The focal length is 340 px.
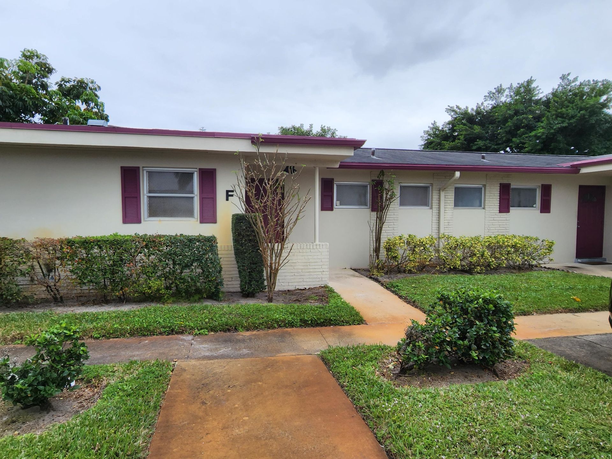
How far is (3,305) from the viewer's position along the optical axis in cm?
555

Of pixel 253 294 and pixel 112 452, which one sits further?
pixel 253 294

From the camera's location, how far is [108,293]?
573 centimetres

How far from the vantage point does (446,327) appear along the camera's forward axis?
329cm

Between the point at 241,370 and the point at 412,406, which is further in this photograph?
the point at 241,370

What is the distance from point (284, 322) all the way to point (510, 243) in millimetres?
6963

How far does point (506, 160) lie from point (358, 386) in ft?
35.9

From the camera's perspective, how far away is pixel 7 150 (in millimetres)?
6012

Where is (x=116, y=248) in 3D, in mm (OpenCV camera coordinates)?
(-3067, 313, 5461)

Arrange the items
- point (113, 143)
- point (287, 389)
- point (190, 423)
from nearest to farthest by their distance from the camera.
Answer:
1. point (190, 423)
2. point (287, 389)
3. point (113, 143)

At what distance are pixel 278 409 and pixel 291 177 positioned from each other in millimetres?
5682

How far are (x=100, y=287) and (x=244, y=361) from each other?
334 cm

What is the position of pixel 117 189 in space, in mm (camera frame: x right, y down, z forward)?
(-3552, -755, 6355)

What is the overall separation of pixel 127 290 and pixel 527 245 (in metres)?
9.42

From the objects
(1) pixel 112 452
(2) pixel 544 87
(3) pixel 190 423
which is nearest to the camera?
(1) pixel 112 452

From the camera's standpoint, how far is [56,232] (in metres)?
6.23

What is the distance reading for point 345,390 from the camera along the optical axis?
300cm

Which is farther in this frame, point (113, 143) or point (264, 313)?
point (113, 143)

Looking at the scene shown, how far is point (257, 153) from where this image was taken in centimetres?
629

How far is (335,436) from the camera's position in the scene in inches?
94.4

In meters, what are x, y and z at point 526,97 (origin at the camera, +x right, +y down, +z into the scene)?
(16.22, -9.71, 24.81)

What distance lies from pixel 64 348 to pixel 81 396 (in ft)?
2.75

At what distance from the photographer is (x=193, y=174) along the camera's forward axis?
6625 mm
